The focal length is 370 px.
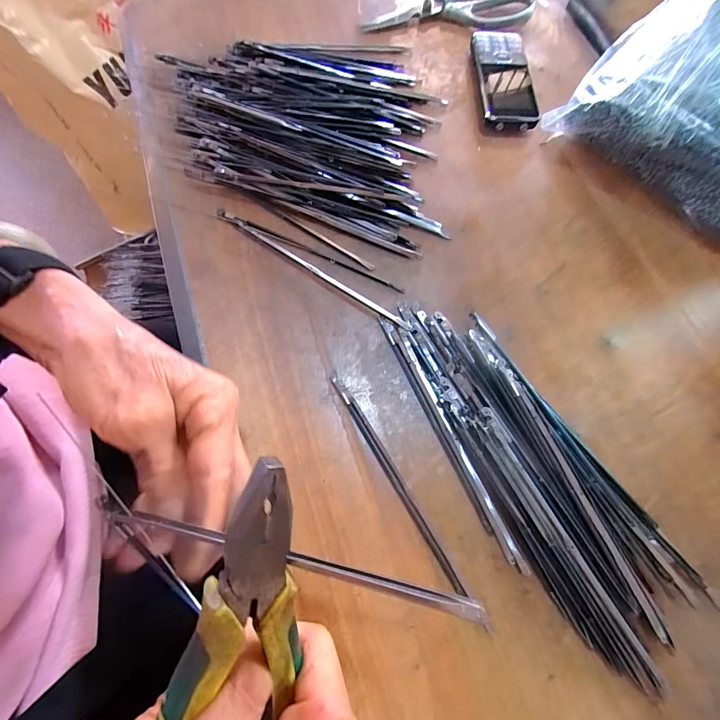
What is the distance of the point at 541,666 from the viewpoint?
0.22m

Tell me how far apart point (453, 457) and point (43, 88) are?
83.1cm

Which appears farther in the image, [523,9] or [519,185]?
[523,9]

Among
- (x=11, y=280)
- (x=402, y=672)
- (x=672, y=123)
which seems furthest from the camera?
(x=672, y=123)

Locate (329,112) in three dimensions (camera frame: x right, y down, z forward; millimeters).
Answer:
(-28, -229, 337)

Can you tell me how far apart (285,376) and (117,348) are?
0.386 ft

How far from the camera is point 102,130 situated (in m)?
0.66

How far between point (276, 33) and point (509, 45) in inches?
9.57

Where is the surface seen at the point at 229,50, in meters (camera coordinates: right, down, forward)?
(-0.127, -0.301, 0.356)

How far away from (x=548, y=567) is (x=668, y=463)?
12.0 centimetres

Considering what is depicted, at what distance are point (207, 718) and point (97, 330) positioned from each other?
0.16 meters

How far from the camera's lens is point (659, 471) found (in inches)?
10.18

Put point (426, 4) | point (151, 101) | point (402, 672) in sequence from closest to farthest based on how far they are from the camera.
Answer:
point (402, 672), point (151, 101), point (426, 4)

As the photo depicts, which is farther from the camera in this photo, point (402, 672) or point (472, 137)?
point (472, 137)

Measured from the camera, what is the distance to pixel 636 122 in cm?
30.1

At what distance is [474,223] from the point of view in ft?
1.06

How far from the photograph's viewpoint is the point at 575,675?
218 mm

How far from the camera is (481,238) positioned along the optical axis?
31.8 centimetres

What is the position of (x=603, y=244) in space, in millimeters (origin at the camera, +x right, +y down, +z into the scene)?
(214, -102, 321)

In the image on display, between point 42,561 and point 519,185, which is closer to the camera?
point 42,561

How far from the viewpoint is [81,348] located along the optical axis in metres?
0.17

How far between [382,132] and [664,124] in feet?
0.76

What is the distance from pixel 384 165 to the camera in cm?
32.6
